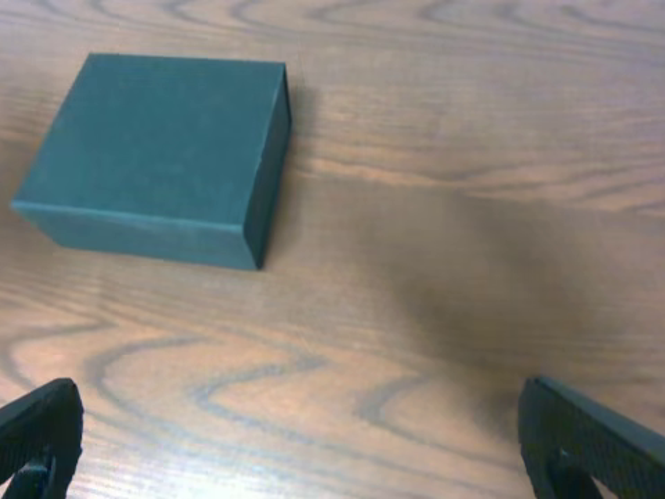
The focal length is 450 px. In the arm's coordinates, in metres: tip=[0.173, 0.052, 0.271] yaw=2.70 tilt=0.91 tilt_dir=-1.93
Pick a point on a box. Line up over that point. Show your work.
Box: at (150, 185)
Going straight down, the gripper lands at: (327, 459)
Error right in the image ~ -0.136 m
Error up in the image ~ 0.198 m
Image right, in the arm's axes = (cos(yaw), sin(yaw)) = (cos(2.70), sin(2.70)) = (-0.904, 0.427)
Image up, in the arm's axes = (-sin(yaw), cos(yaw)) = (-0.427, -0.904)
Move = error right * image right + error up * image up = -0.136 * (-0.904, 0.427) + 0.198 * (-0.427, -0.904) = (0.038, -0.237) m
Goal = tip + move = (0.173, 0.052) + (0.038, -0.237) = (0.211, -0.185) m
Length of the move = sqrt(0.038**2 + (-0.237)**2) = 0.240 m
Lined up before moving (within 0.02 m)? 0.240 >= 0.02, so no
